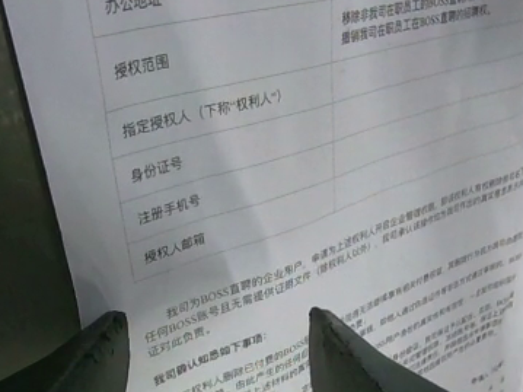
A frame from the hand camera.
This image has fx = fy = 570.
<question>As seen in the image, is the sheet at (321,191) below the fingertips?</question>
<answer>No.</answer>
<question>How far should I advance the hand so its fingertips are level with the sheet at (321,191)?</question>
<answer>1.7 in.</answer>
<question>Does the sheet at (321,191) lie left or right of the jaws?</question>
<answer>Right.</answer>
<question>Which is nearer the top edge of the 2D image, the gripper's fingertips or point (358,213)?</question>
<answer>Point (358,213).</answer>
